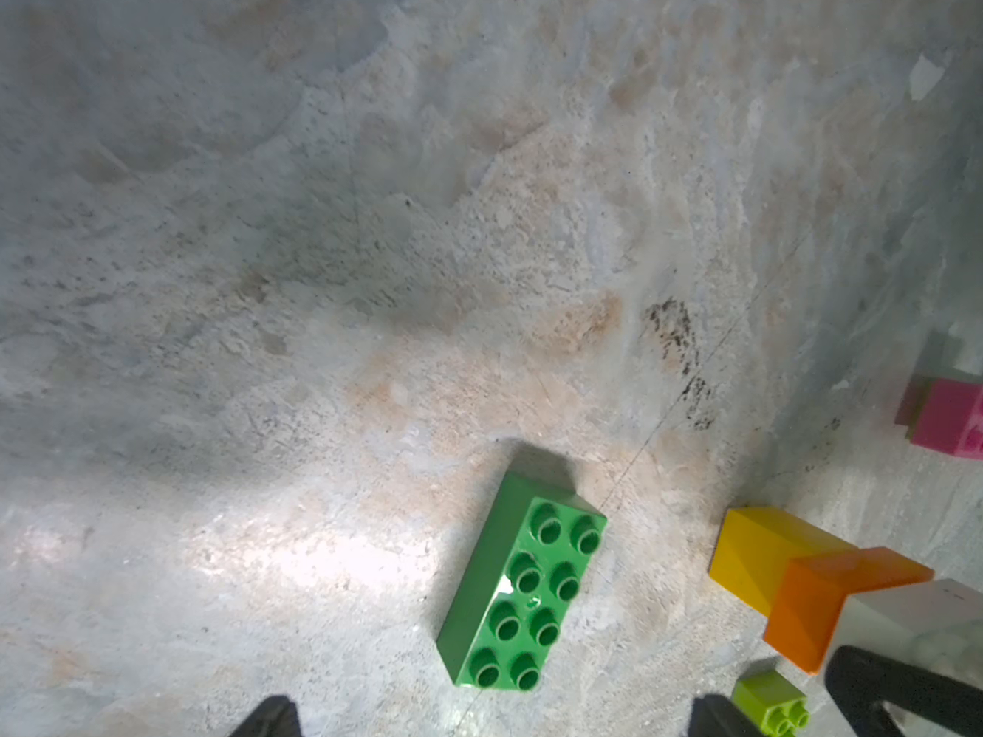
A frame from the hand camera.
<question>Seen from the camera, does reaching the yellow brick @ x=765, y=537 from its right put the hand between the pink brick @ x=967, y=411 and the yellow brick @ x=765, y=537?</question>
<answer>Yes.</answer>
<question>Compared with the spot now at the image centre, does the pink brick @ x=967, y=411 slip out of the picture earlier or later when the camera turns left?</question>
<answer>Earlier.</answer>
<question>To shift a digital zoom from framing the dark green brick @ x=543, y=528 to framing the yellow brick @ x=765, y=537, which horizontal direction must the view pan in the image, left or right?</question>
<answer>Right.</answer>
<question>Viewed from the camera, which direction does the dark green brick @ x=543, y=528 move if it trades places with the plain orange cube @ x=824, y=577: right or left?</question>
<answer>Right.</answer>
<question>Suppose the wrist-camera picture is spun 180 degrees. Of the plain orange cube @ x=824, y=577 or the pink brick @ x=967, y=411, which ends up closer to the image's top?</question>
<answer>The plain orange cube.</answer>
